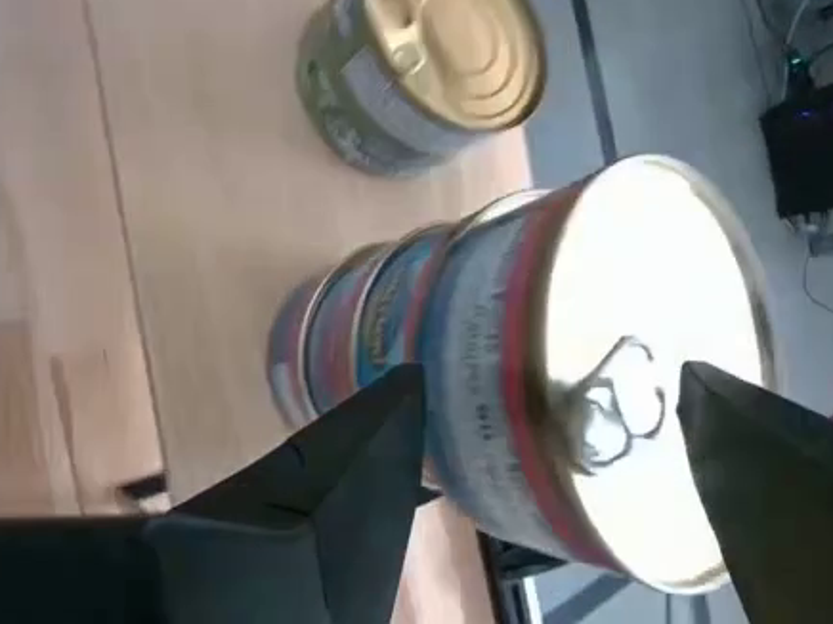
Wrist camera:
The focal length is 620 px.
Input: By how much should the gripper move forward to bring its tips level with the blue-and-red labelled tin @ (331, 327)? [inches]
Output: Still 3.0 inches.
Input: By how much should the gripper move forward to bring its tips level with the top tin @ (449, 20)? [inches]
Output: Still 6.3 inches.
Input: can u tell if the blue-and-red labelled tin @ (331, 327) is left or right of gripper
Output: I'm going with left.
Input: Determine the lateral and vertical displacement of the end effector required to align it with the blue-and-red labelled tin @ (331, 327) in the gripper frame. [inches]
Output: Go 2.5 inches to the left and 1.0 inches down.
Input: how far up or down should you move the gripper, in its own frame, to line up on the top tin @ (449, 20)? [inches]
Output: The TCP, moving up or down in the gripper frame to center on the top tin @ (449, 20), needs to go 2.6 inches up.
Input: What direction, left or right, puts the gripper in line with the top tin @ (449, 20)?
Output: I'm going with left.
